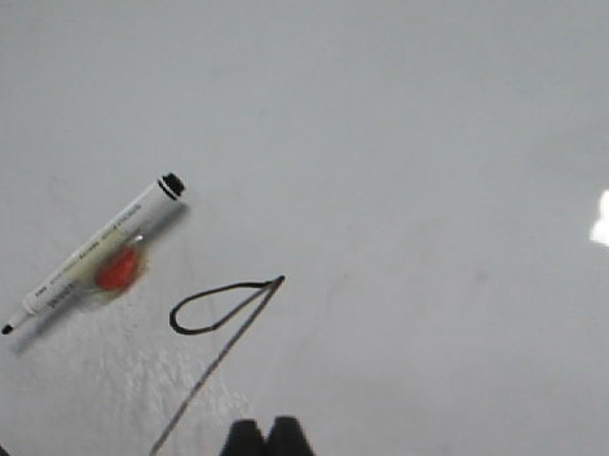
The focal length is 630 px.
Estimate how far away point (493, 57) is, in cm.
32.2
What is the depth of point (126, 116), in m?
0.431
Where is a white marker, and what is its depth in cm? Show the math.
Pixel: (153, 207)
Edge pixels: (2, 333), (181, 183)
Span in pixels = √((181 − 2)² + (333 − 183)²) = 234 px
Real span ≈ 14.5 cm
Depth = focal length × real span / span in pixels = 630 × 14.5 / 234 = 39.0 cm
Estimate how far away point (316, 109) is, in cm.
36.1
